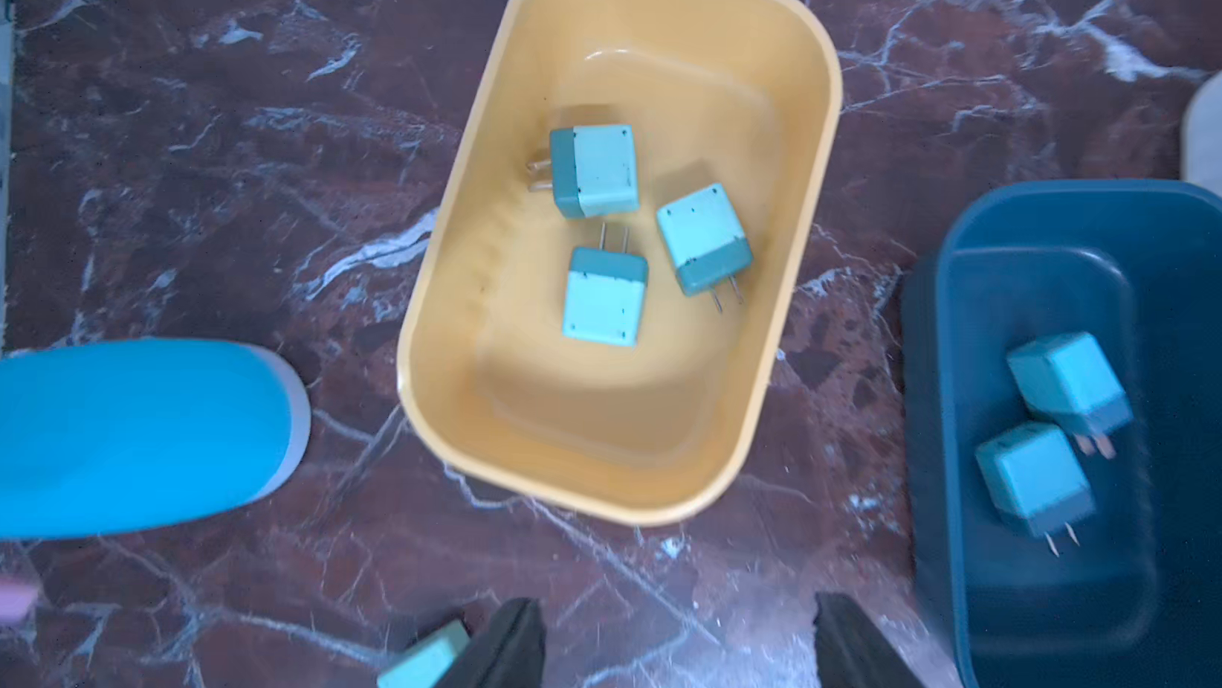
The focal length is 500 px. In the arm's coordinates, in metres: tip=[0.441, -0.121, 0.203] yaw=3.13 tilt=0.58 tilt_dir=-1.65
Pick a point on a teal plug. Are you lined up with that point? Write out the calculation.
Teal plug: pixel (702, 230)
Where the gripper would land: (662, 483)
Error right in the picture ≈ 0.021 m
Error up in the picture ≈ 0.121 m
Picture right, in the arm's axes = (cos(yaw), sin(yaw)) = (cos(3.13), sin(3.13)) = (-1.000, 0.012)
Picture up, in the arm's axes = (-sin(yaw), cos(yaw)) = (-0.012, -1.000)
Move = error right · picture right + error up · picture up = 0.021 · (-1.000, 0.012) + 0.121 · (-0.012, -1.000) = (-0.022, -0.121) m
Target = tip + move = (0.441, -0.121) + (-0.022, -0.121) = (0.419, -0.242) m
Distance to move = √((-0.022)² + (-0.121)²) = 0.123 m
Lined up (within 0.02 m)? 0.123 ≥ 0.02, so no
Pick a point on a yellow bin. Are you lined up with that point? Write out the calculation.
Yellow bin: pixel (642, 38)
Where the gripper would land: (662, 483)
Error right in the picture ≈ -0.012 m
Error up in the picture ≈ 0.232 m
Picture right, in the arm's axes = (cos(yaw), sin(yaw)) = (cos(3.13), sin(3.13)) = (-1.000, 0.012)
Picture up, in the arm's axes = (-sin(yaw), cos(yaw)) = (-0.012, -1.000)
Move = error right · picture right + error up · picture up = -0.012 · (-1.000, 0.012) + 0.232 · (-0.012, -1.000) = (0.009, -0.232) m
Target = tip + move = (0.441, -0.121) + (0.009, -0.232) = (0.450, -0.353) m
Distance to move = √(0.009² + (-0.232)²) = 0.232 m
Lined up (within 0.02 m)? 0.232 ≥ 0.02, so no
